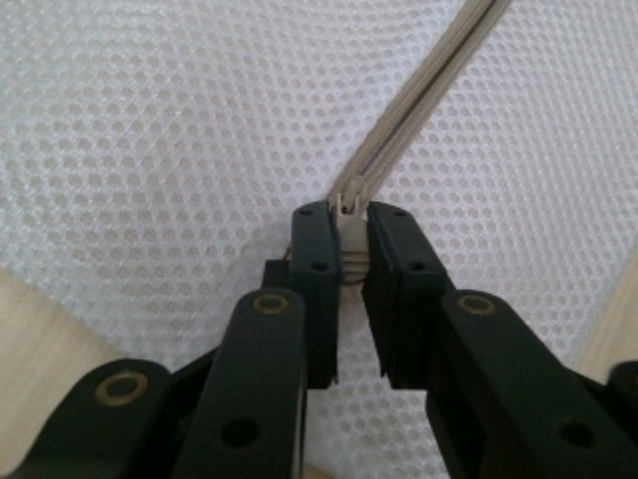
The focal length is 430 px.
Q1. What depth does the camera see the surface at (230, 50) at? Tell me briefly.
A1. Roughly 4.9 inches from the viewpoint.

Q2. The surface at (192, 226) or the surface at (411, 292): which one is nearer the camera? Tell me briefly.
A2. The surface at (411, 292) is in front.

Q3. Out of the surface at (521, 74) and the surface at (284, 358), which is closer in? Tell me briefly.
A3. That would be the surface at (284, 358).

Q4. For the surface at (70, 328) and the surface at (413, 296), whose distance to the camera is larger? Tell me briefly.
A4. The surface at (70, 328) is farther.

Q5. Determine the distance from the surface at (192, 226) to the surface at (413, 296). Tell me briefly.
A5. About 2.6 inches apart.

